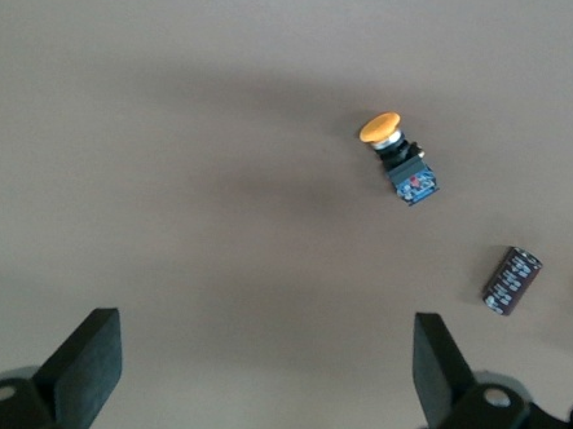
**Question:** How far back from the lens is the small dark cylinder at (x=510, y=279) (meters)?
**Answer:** Close to 0.473 m.

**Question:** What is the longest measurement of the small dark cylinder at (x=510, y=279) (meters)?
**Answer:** I make the small dark cylinder at (x=510, y=279) about 0.065 m.

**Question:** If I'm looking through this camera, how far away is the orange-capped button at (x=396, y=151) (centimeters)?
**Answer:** Approximately 43.6 cm.

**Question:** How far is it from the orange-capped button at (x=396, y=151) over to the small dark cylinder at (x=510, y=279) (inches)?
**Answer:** The distance is about 6.8 in.

